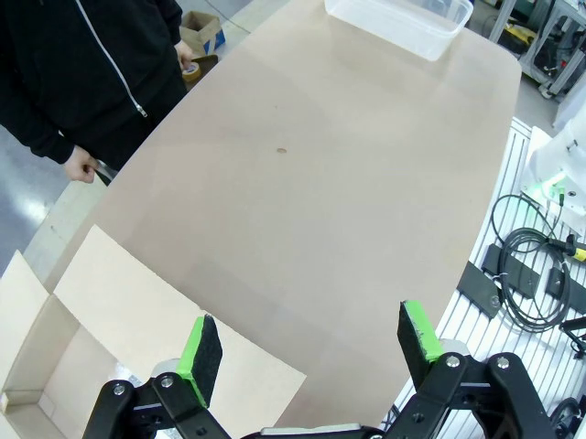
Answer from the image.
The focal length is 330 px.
In camera coordinates, pixel (450, 171) has a depth of 53 centimetres.
The distance between the lens and pixel (43, 426) is 37 centimetres.
From where the picture was taken, pixel (461, 98) is about 59 centimetres away.
From the lens, pixel (385, 264) is about 48 centimetres away.
The direct distance between pixel (428, 358) and pixel (362, 76) works out to 62 centimetres.
The depth of pixel (428, 358) is 10 centimetres.
The photo places pixel (362, 76) at a depth of 61 centimetres.
Pixel (137, 106) is at a depth of 63 centimetres.
